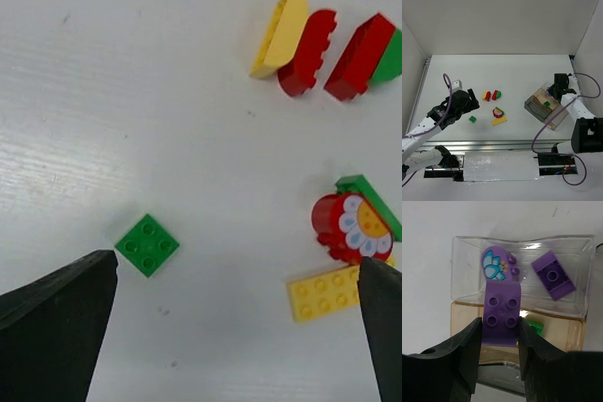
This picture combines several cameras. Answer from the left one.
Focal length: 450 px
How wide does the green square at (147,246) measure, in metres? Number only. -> 0.031
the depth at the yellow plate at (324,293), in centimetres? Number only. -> 35.1
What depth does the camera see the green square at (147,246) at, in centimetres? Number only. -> 29.9
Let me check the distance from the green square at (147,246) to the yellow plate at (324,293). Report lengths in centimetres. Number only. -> 14.2
